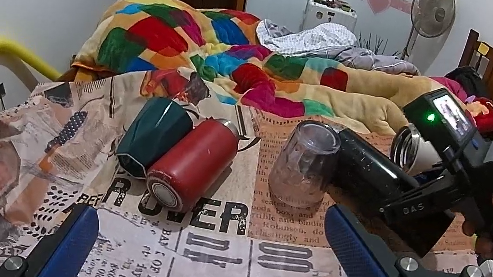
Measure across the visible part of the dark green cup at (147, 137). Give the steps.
Real span ≈ 10.2 cm
Endpoints: (120, 165), (180, 104)
Span in pixels = sqrt((180 - 120)^2 + (165 - 104)^2) = 86 px
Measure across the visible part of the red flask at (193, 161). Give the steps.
Real span ≈ 5.9 cm
Endpoints: (175, 144), (215, 181)
Span in pixels = sqrt((215 - 175)^2 + (181 - 144)^2) = 54 px
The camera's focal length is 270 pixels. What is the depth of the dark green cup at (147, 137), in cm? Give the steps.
Distance = focal length * real span / span in pixels = 270 * 10.2 / 86 = 32.0 cm
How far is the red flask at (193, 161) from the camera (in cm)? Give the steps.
Distance = focal length * real span / span in pixels = 270 * 5.9 / 54 = 29.5 cm
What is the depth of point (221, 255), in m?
0.25
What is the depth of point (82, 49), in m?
0.78
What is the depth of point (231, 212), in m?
0.29
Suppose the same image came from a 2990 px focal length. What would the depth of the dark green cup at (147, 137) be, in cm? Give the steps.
Distance = focal length * real span / span in pixels = 2990 * 10.2 / 86 = 354.6 cm
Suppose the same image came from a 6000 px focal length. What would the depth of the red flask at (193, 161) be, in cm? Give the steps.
Distance = focal length * real span / span in pixels = 6000 * 5.9 / 54 = 655.6 cm
